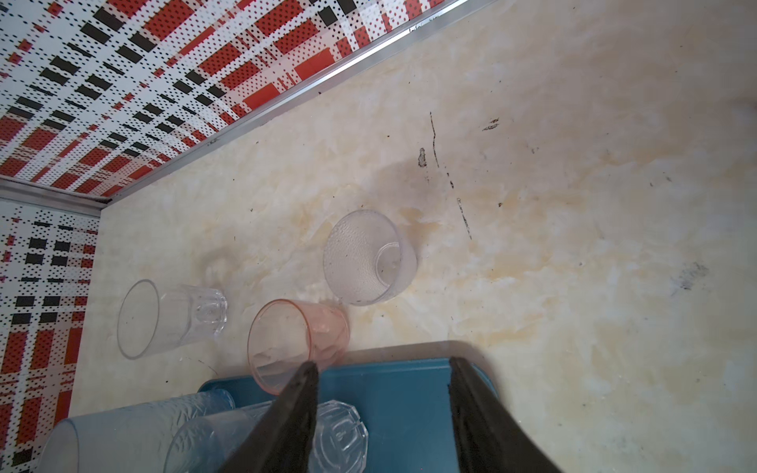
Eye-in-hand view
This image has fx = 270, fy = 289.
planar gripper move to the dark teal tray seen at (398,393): 0.015 m right, 0.155 m down
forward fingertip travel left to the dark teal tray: 0.102 m
